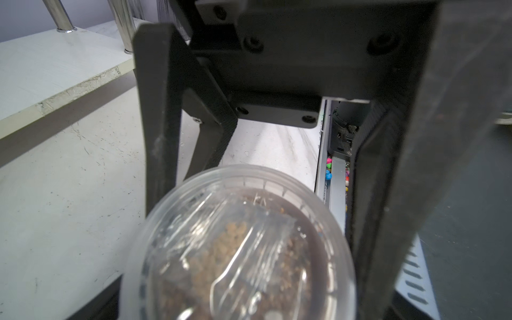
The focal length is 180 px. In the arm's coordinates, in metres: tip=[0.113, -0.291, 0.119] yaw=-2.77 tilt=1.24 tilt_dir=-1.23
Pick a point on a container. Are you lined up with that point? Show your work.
Container: at (240, 250)
Going straight down, the gripper lands at: (252, 259)
Offset right in the picture: about -0.008 m
Offset up in the picture: about -0.009 m, after correcting for the viewing angle (in raw pixels, the point is above the landing spot)
Picture right, in the arm's axes = (cos(yaw), sin(yaw)) = (cos(-2.77), sin(-2.77)) = (-0.932, -0.363)
Picture up, in the arm's axes = (-sin(yaw), cos(yaw)) = (0.363, -0.932)
Move = offset right * picture right + offset up * picture up = -0.008 * (-0.932, -0.363) + (-0.009) * (0.363, -0.932) = (0.004, 0.011) m
Goal = tip + move = (0.113, -0.291) + (0.004, 0.011) = (0.117, -0.280) m
Distance to move = sqrt(0.004^2 + 0.011^2) = 0.012 m
Lined up (within 0.02 m)? 0.012 < 0.02, so yes
